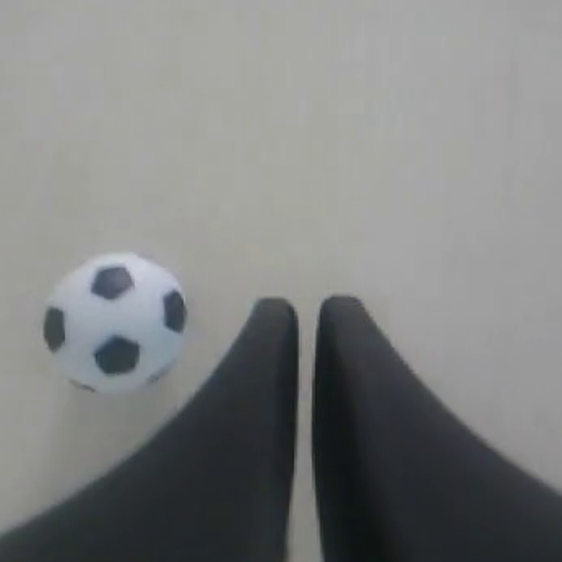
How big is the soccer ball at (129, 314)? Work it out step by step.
Real span ~ 3.3 cm
Edges: (55, 360), (179, 285)
Apparent span = sqrt((179 - 55)**2 + (360 - 285)**2) = 145 px
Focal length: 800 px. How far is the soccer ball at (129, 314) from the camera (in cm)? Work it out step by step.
Distance from the camera = focal length * real span / apparent span = 800 * 3.3 / 145 = 18.2 cm
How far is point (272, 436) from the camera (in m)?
0.078
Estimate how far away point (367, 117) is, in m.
0.228
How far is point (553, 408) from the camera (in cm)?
21.2
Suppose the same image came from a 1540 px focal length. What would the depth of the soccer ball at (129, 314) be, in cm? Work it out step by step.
Distance from the camera = focal length * real span / apparent span = 1540 * 3.3 / 145 = 35.0 cm
